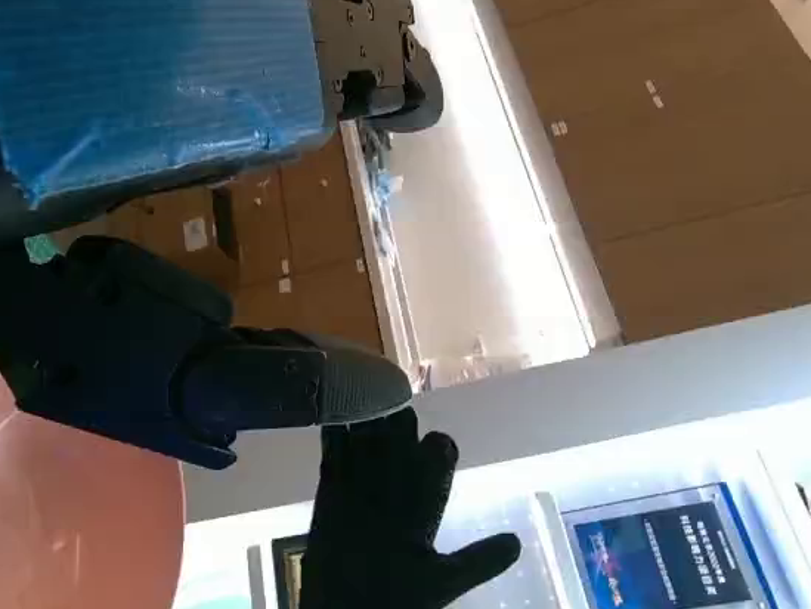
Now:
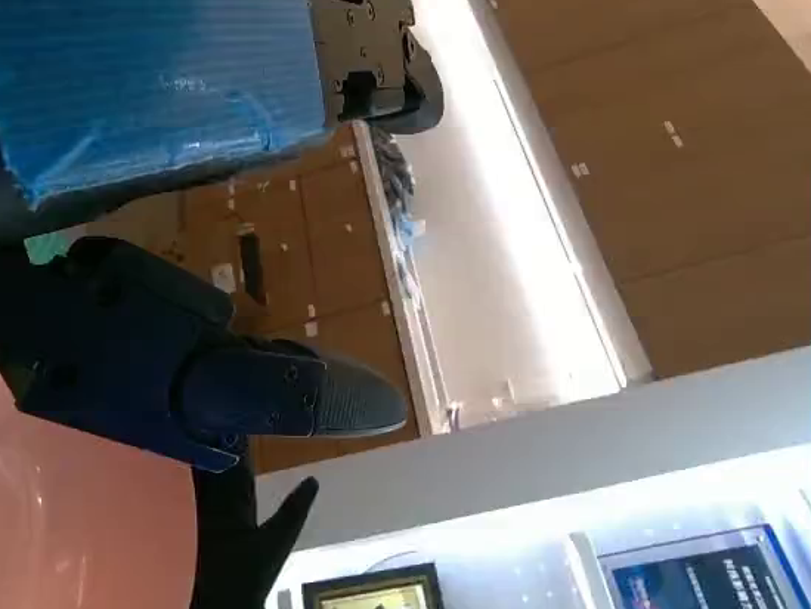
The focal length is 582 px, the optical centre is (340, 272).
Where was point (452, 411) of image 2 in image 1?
[424, 369]
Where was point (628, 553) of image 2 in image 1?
[589, 509]
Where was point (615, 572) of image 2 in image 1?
[576, 528]
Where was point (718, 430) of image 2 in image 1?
[684, 394]
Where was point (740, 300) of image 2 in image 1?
[710, 264]
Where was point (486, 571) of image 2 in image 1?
[453, 526]
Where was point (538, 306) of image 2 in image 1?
[512, 266]
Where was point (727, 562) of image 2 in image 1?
[683, 518]
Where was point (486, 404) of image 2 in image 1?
[458, 362]
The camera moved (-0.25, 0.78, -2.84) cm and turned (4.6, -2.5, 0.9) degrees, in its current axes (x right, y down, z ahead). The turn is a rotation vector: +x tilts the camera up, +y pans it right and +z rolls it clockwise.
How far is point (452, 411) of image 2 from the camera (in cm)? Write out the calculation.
Match in image 1: (424, 369)
Lens distortion: small
Without the rotation = (424, 369) rotated by (-4.6, 2.5, -0.9) degrees = (454, 417)
Parallax in y = 417 − 411 = 6 px, too small to triangulate
Depth ≈ 198.0 cm
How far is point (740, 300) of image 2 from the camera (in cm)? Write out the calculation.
Match in image 1: (710, 264)
Lens distortion: small
Without the rotation = (710, 264) rotated by (-4.6, 2.5, -0.9) degrees = (748, 305)
Parallax in x = 748 − 740 = 8 px, too small to triangulate
Depth ≈ 174.5 cm
